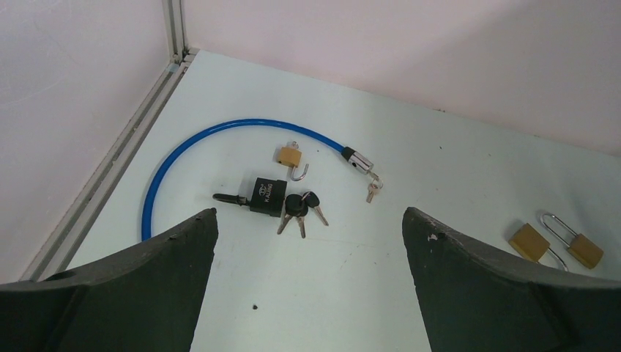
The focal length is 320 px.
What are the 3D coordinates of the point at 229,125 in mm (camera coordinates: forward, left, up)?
(560, 148, 91)

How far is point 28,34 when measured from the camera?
330 millimetres

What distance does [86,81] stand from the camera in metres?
0.434

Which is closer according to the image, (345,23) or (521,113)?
(345,23)

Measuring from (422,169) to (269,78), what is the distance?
37.2cm

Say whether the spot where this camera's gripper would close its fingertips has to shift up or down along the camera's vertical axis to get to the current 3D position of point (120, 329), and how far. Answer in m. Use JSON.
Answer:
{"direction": "down", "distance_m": 0.017}

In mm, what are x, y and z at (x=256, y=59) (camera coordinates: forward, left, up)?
(698, 125, 260)

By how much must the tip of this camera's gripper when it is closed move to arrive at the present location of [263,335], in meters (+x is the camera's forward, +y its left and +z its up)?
(0.230, 0.058, -0.173)

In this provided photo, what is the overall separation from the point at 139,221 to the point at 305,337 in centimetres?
26.8

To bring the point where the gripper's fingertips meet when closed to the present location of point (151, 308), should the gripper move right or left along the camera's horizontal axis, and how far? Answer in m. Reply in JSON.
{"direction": "left", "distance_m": 0.044}

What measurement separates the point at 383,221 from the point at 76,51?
1.631ft

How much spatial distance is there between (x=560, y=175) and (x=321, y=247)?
604 mm

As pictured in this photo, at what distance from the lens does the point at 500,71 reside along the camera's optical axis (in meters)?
0.668

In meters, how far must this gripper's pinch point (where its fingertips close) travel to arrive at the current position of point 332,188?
0.390

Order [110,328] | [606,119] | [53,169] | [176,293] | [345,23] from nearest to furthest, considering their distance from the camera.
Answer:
1. [110,328]
2. [176,293]
3. [53,169]
4. [345,23]
5. [606,119]

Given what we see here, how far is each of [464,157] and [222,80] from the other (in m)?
0.529

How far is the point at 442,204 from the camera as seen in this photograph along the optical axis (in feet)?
1.878

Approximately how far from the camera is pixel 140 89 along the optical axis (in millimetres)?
586

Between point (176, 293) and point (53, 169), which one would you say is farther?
point (53, 169)

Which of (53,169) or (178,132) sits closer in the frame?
(53,169)

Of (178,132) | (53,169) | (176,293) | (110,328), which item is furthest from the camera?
(178,132)

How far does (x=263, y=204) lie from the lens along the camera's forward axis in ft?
1.515

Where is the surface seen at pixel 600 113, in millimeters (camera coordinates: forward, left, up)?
(720, -665, 145)

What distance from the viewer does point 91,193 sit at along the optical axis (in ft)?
1.561

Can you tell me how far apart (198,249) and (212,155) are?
421 millimetres

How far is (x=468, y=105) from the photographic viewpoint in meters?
0.738

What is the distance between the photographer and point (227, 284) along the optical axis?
40.5 cm
